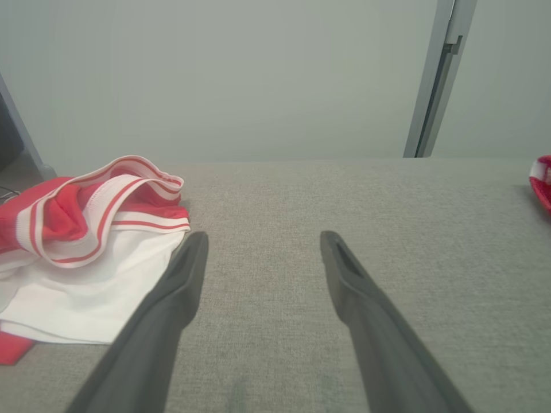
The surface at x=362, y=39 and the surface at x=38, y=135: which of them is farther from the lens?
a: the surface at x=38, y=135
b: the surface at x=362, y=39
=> a: the surface at x=38, y=135
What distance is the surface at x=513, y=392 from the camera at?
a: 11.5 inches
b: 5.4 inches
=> b: 5.4 inches
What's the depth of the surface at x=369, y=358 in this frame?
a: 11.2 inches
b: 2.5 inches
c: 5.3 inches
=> b: 2.5 inches
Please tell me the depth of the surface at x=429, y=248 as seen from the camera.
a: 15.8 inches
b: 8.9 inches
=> b: 8.9 inches
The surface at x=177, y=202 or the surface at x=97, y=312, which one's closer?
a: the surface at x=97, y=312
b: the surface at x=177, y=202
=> a: the surface at x=97, y=312
